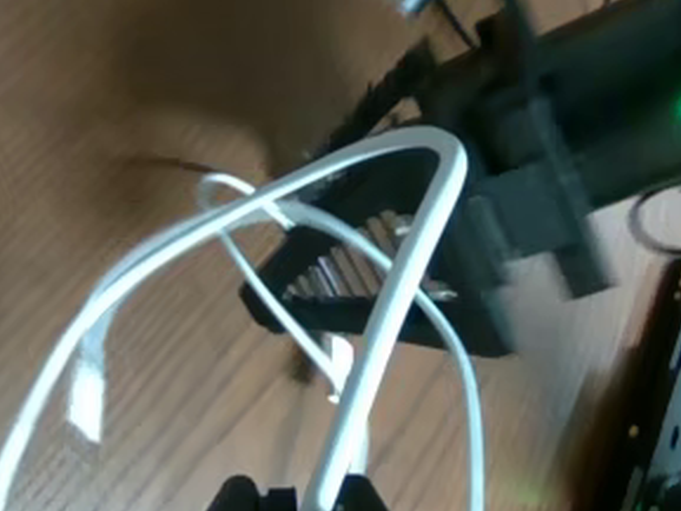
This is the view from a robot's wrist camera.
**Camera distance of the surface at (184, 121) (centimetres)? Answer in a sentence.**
Along the camera's viewing axis, the surface at (184, 121) is 29.7 centimetres out.

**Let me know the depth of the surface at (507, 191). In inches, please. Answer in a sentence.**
From where the picture was taken, the surface at (507, 191) is about 7.9 inches away.

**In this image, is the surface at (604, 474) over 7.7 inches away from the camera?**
Yes

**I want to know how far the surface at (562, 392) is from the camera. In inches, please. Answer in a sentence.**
The surface at (562, 392) sits 17.2 inches from the camera.

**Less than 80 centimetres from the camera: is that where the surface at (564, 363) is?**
Yes

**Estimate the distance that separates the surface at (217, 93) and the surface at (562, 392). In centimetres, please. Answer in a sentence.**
As the crow flies, the surface at (217, 93) to the surface at (562, 392) is 25.9 centimetres.

